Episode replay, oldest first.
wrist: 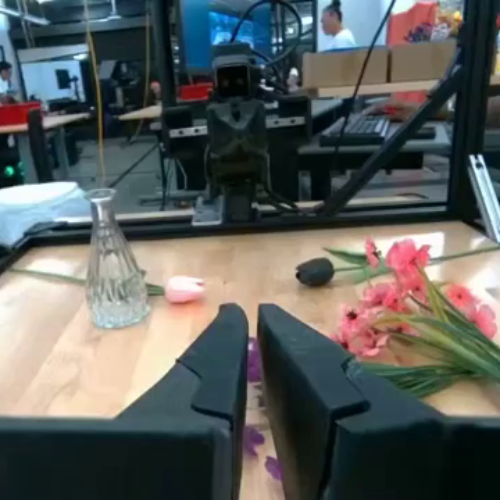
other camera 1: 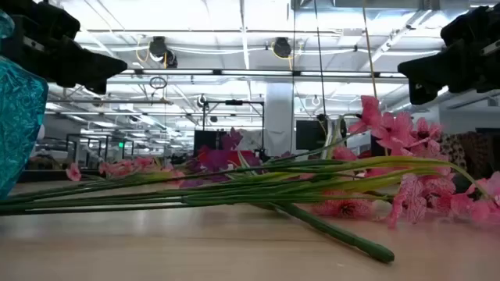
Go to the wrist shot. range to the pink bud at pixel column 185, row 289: 20.6 inches
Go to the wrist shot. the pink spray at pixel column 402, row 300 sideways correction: 6.7 inches right
